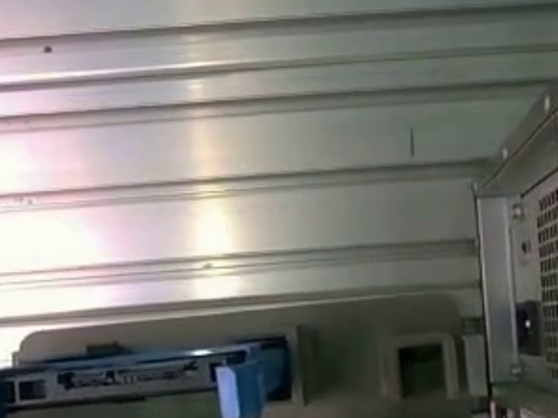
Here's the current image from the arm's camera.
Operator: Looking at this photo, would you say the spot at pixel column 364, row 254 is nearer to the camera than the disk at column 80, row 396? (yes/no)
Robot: no
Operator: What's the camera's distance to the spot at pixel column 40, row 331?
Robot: Estimated at 0.386m.
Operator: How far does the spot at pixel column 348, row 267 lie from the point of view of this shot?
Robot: Looks like 0.378m.
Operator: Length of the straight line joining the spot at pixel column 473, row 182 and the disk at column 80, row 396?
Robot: It's about 0.225m.
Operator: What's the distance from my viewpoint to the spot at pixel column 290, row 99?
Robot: The camera is 0.395m from the spot at pixel column 290, row 99.
